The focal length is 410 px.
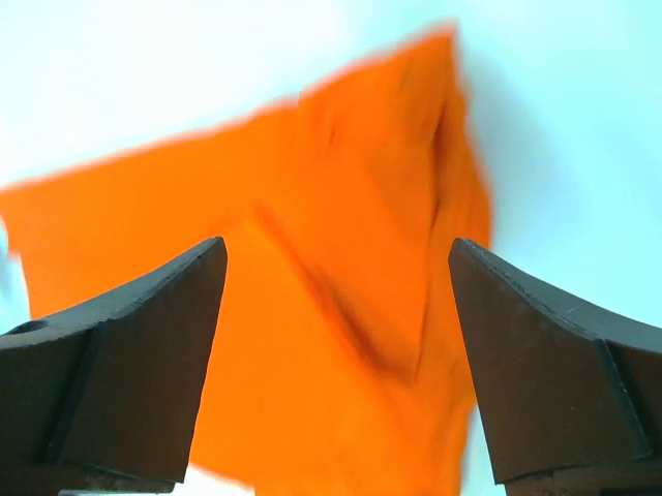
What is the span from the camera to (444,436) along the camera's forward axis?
268 millimetres

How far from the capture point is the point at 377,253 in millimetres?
282

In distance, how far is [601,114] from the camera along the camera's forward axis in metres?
0.219

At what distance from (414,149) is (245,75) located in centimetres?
16.7

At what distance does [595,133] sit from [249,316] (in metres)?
0.280

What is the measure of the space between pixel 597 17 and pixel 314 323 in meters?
0.265

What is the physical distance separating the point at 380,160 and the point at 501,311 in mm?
188

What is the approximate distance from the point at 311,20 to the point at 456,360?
272mm

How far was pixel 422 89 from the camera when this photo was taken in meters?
0.262

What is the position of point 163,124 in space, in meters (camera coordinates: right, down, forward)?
(-0.164, -0.114, 0.387)

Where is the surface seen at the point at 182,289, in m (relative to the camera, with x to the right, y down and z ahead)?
(-0.039, 0.013, 0.104)

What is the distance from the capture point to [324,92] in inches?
11.60

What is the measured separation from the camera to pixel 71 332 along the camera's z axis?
0.063 metres

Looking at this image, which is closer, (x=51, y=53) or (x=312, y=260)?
(x=312, y=260)

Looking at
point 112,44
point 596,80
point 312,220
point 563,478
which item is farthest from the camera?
point 112,44

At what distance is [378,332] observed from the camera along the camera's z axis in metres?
0.285

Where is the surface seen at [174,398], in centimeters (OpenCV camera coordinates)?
(-3.9, 4.0, 9.8)

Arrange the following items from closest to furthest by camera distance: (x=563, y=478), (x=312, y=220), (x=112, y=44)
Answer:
(x=563, y=478) → (x=312, y=220) → (x=112, y=44)

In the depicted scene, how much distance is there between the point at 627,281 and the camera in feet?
0.701

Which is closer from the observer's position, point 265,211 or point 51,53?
point 265,211

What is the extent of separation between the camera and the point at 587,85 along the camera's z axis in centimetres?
22.2

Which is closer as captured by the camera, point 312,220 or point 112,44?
point 312,220

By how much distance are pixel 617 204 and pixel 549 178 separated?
3.8cm
